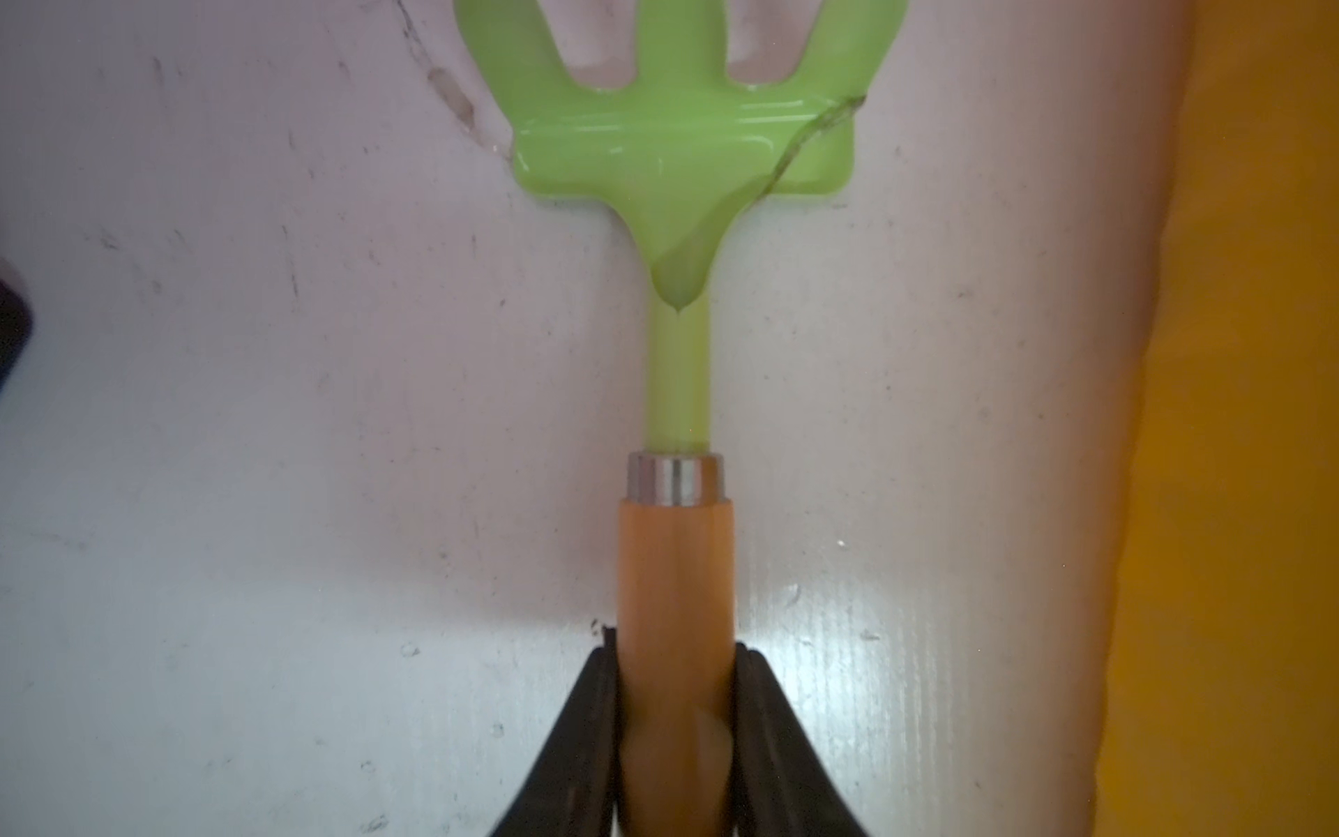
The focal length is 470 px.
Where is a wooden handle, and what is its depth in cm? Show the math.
Pixel: (667, 759)
Edge pixels: (619, 668), (732, 668)
Apparent size = 732 − 619 = 113 px
Actual size ≈ 2.0 cm
Depth = focal length × actual size / apparent size = 470 × 2.0 / 113 = 8.3 cm
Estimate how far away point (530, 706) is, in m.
0.119
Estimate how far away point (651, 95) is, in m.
0.091
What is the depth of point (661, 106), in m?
0.091
